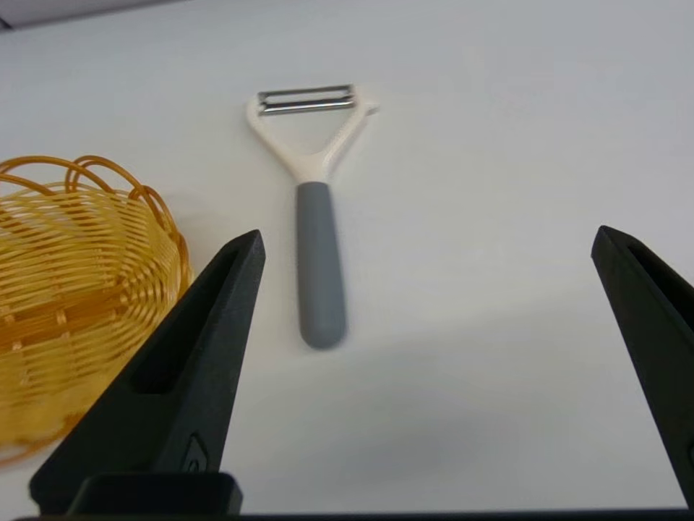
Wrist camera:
Operator: For this image, determine the depth of the peeler near (320,239). Give it in m.
Robot: 0.245 metres
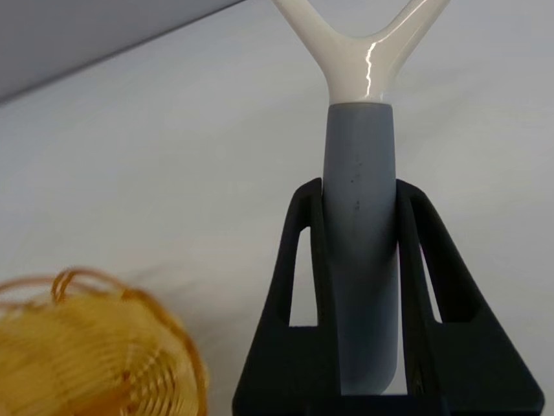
Operator: For this image, determine the depth of the peeler near (358,187). Give it in m.
Robot: 0.108 metres
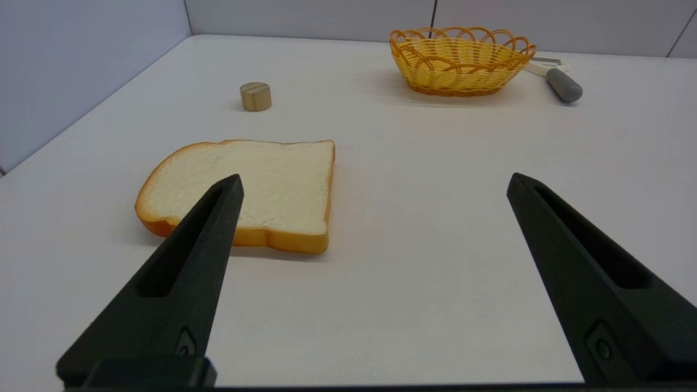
Operator: For this image, determine the depth of the spot at (167,44). Give it in m.
Robot: 0.521 metres
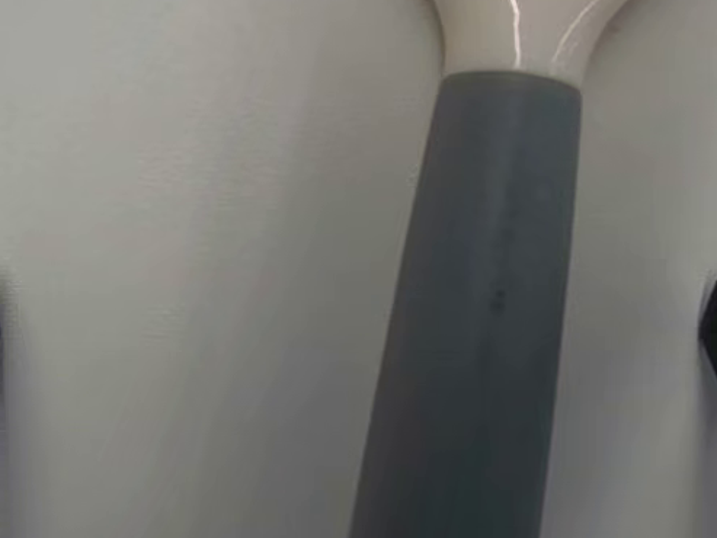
Operator: For this image, determine the depth of the spot at (55,66). Give it in m.
Robot: 0.126 metres
